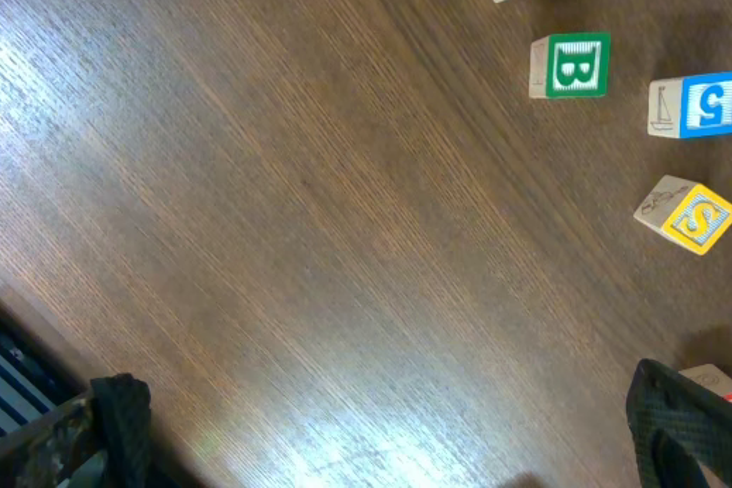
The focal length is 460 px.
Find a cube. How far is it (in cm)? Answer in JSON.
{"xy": [686, 212], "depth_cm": 24.4}
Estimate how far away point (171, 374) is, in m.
0.321
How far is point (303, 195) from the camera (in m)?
0.282
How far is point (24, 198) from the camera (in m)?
0.290
